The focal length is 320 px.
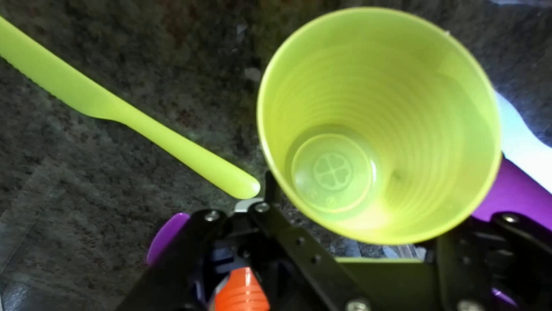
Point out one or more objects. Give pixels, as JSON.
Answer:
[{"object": "yellow cup", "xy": [327, 108]}]

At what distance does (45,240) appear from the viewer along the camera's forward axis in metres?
0.238

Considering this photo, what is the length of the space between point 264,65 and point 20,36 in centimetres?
10.8

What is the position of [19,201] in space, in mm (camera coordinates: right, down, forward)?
(-171, 30, 210)

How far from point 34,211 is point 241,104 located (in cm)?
16.7

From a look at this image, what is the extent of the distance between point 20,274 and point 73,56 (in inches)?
8.83

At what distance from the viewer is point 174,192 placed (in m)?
0.212

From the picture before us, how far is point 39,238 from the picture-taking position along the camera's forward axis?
0.776ft

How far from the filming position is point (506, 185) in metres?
0.175

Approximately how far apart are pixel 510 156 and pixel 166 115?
215 millimetres

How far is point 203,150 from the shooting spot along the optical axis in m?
0.184

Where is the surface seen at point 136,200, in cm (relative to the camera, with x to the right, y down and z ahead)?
(-9.6, 2.9, 21.4)

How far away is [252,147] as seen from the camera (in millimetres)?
190

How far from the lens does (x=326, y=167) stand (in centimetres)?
17.4

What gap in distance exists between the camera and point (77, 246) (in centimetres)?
24.5

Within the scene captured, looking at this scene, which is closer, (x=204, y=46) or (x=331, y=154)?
(x=204, y=46)

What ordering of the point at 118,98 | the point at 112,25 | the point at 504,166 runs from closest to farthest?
1. the point at 112,25
2. the point at 118,98
3. the point at 504,166

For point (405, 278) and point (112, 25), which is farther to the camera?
point (112, 25)
